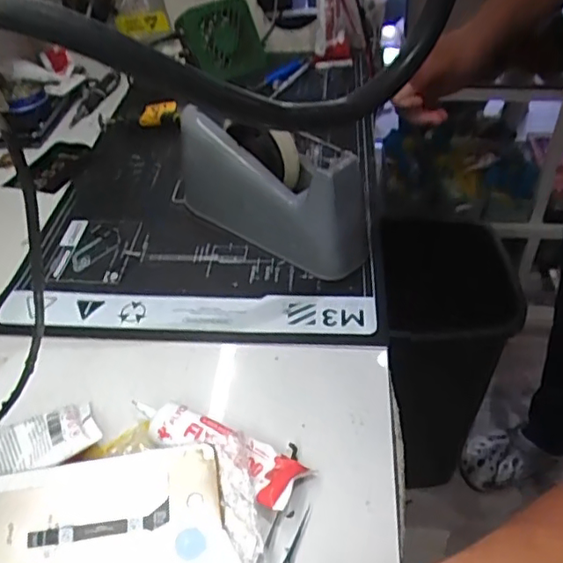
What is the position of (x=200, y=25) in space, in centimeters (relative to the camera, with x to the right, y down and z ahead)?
(-11.1, -34.8, 80.7)

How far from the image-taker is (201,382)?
0.459 metres

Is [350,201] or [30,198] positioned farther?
[350,201]

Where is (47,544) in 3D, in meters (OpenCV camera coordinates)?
(-0.136, 0.153, 0.345)

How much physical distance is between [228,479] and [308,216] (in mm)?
245

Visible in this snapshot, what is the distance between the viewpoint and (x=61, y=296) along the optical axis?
20.76 inches

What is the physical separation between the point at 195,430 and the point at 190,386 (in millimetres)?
65

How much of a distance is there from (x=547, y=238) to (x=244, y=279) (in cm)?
110.9

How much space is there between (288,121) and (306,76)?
0.565 meters

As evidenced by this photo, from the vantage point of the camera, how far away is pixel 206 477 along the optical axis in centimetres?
36.9

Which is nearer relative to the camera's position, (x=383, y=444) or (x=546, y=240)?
(x=383, y=444)

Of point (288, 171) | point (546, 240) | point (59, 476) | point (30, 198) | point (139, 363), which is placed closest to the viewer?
point (30, 198)

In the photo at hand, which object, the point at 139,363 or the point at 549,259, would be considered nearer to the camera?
the point at 139,363

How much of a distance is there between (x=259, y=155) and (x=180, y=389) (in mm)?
223

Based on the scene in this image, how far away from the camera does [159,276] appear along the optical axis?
21.73 inches

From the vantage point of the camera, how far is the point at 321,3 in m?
0.910

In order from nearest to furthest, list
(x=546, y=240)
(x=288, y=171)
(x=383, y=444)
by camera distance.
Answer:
(x=383, y=444)
(x=288, y=171)
(x=546, y=240)

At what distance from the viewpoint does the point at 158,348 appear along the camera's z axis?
0.486 meters

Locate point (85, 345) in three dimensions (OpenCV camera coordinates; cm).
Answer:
(-16.2, 5.3, 49.1)

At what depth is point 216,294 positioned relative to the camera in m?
0.524

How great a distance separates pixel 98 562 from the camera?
0.335 m

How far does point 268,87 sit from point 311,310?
1.621 feet

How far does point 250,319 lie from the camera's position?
50.1 centimetres
